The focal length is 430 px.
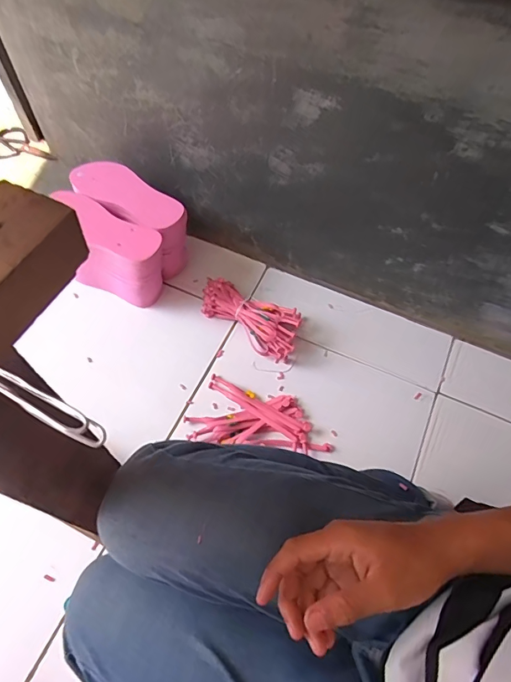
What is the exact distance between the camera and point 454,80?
49.8cm

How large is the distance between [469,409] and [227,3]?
2.364 ft

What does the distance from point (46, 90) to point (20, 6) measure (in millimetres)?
142

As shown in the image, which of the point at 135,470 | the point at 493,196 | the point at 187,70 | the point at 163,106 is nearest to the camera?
the point at 135,470

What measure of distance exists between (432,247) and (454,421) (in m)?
0.302

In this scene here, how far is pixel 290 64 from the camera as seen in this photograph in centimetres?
57.2

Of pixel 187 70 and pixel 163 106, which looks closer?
pixel 187 70

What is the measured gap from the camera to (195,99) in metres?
0.680

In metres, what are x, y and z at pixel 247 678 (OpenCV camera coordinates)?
(-0.008, 0.300, 0.393)

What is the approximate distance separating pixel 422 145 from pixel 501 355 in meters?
0.438

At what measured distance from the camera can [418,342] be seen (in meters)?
0.836

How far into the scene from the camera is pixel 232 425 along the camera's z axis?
2.403ft

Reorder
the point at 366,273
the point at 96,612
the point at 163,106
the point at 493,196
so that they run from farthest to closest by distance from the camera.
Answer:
the point at 366,273
the point at 163,106
the point at 493,196
the point at 96,612

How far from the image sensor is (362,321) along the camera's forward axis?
0.859 metres

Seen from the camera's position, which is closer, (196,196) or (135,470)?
(135,470)

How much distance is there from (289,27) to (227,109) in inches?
6.33

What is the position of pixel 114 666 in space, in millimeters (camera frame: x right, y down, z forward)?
(-136, 314, 423)

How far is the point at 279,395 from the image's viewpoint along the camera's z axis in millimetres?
781

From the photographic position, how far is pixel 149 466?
389mm

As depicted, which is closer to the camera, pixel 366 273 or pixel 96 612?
pixel 96 612

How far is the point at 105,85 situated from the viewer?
73.2cm

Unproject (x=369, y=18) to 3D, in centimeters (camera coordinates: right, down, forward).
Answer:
(13.1, -37.1, 49.2)

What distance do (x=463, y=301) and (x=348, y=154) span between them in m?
0.328
